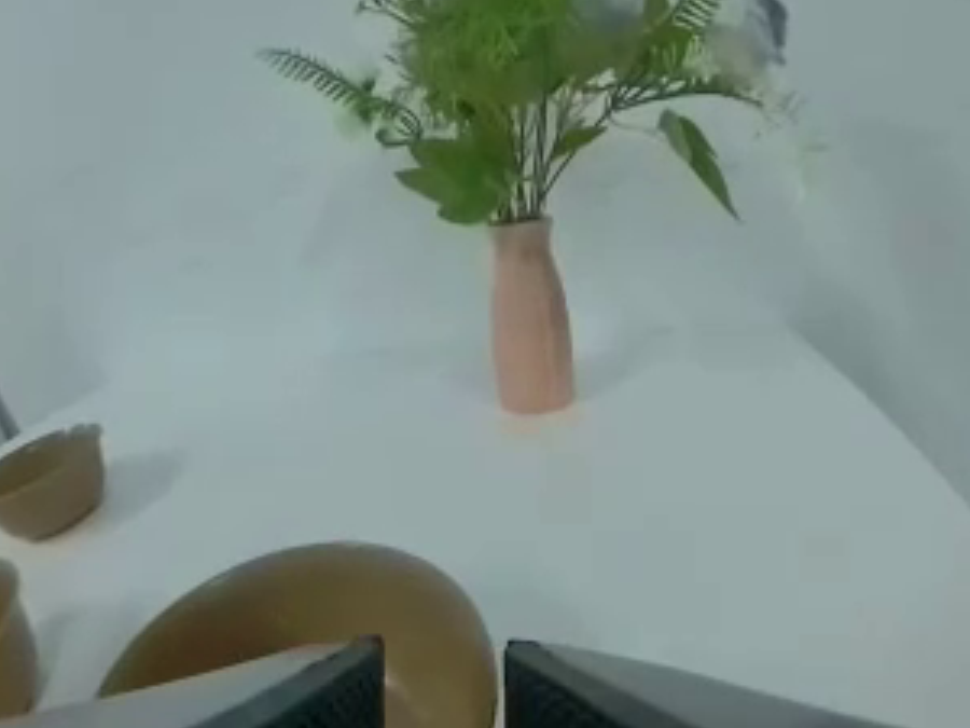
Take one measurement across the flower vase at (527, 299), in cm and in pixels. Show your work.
True size ≈ 12.8 cm
Endpoints: (522, 221), (536, 412)
Size in the image = √((536 − 522)² + (412 − 221)²) = 192 px
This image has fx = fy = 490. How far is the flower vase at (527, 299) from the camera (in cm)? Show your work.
Distance from the camera = focal length × true size ÷ size in the image = 490 × 12.8 ÷ 192 = 32.7 cm
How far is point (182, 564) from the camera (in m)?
0.25
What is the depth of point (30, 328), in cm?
68.9
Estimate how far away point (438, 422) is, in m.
0.35
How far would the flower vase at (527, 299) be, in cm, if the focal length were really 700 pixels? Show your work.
Distance from the camera = focal length × true size ÷ size in the image = 700 × 12.8 ÷ 192 = 46.7 cm
